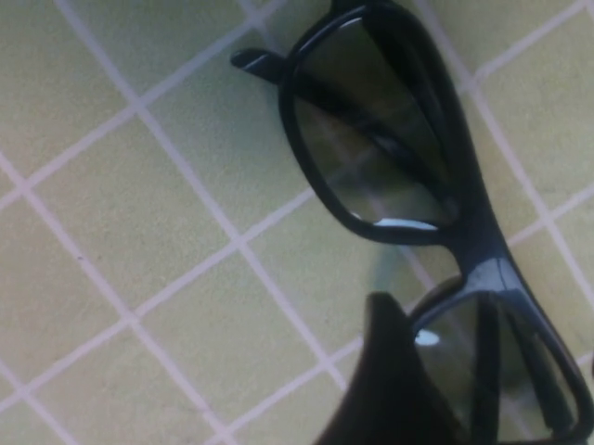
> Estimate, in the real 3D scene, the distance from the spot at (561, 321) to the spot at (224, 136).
It's about 12.0 centimeters.
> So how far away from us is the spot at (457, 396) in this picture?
17.9 centimeters or so.
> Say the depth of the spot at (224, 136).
The depth is 16.2 centimeters.
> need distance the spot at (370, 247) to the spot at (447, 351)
Somewhere around 4.1 centimeters.
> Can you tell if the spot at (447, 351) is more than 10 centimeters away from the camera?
yes
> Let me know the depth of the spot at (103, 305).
The camera is 16.9 centimeters from the spot at (103, 305).
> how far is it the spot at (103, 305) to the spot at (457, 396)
It's about 11.3 centimeters.
